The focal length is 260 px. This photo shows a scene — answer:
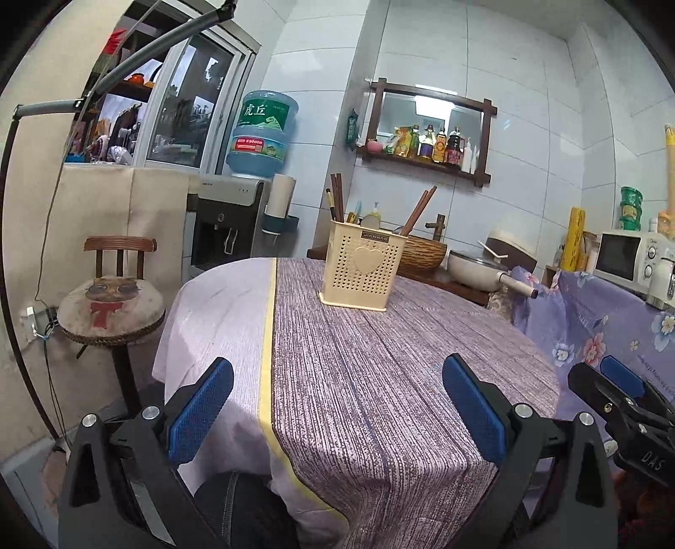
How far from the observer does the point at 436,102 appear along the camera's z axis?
1.176 meters

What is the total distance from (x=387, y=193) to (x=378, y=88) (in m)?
0.686

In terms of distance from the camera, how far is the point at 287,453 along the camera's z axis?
178 mm

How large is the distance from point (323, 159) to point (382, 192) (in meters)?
0.463

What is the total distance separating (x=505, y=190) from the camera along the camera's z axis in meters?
1.183

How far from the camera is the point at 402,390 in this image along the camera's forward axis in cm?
26.6

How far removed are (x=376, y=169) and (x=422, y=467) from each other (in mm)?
1466

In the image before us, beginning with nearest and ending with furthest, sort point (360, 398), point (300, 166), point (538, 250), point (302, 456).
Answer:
1. point (302, 456)
2. point (360, 398)
3. point (300, 166)
4. point (538, 250)

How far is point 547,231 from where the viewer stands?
113.8cm

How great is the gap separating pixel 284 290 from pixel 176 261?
757mm

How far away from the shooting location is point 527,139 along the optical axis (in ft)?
3.461

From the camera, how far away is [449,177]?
1268 millimetres

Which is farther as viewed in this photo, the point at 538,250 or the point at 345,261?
the point at 538,250

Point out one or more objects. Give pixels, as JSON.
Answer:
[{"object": "water dispenser", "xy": [226, 224]}, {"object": "yellow band", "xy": [266, 338]}]

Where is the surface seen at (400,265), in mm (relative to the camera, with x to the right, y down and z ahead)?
(259, -74, 1046)

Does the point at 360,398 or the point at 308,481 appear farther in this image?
the point at 360,398

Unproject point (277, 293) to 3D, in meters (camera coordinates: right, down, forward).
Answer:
(-0.114, 0.019, 0.480)

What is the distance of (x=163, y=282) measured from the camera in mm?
911
